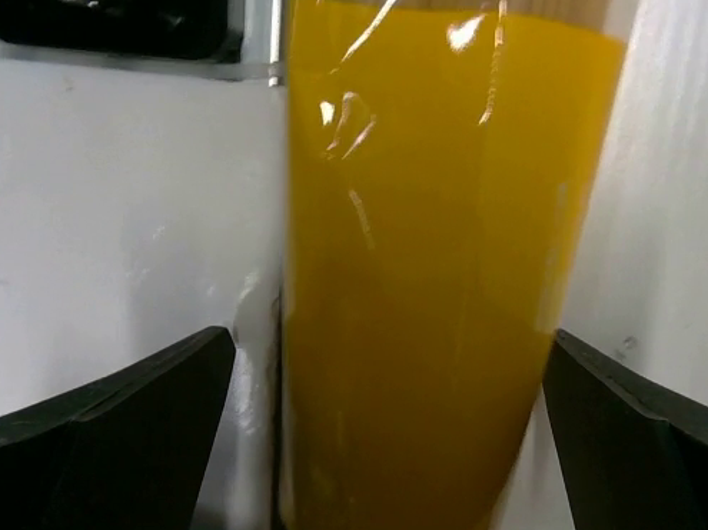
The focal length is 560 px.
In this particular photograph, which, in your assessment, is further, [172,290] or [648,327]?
[172,290]

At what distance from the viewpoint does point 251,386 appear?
0.547 feet

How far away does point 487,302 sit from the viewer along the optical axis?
5.28 inches

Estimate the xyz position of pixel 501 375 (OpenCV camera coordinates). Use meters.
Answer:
(0.037, 0.028, 0.139)

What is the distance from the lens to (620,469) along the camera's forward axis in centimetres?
9.2

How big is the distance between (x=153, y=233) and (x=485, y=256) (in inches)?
3.67

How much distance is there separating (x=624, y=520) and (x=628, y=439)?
0.048 feet

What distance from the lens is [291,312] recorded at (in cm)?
15.1

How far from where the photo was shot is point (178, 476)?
0.394 ft

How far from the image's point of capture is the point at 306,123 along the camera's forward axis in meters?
0.136

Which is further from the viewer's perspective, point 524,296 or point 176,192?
point 176,192

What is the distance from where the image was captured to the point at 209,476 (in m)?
0.177

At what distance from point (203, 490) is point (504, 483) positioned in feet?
0.303

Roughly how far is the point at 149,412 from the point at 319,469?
0.060 meters

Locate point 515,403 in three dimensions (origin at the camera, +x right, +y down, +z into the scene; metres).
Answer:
(0.042, 0.036, 0.143)

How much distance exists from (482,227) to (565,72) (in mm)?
40

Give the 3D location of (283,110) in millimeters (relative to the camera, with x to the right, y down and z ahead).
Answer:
(-18, -40, 146)

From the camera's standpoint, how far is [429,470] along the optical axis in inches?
5.66

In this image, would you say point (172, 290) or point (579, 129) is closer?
point (579, 129)

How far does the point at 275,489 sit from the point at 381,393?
0.058m

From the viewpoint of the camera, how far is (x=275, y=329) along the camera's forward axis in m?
0.161
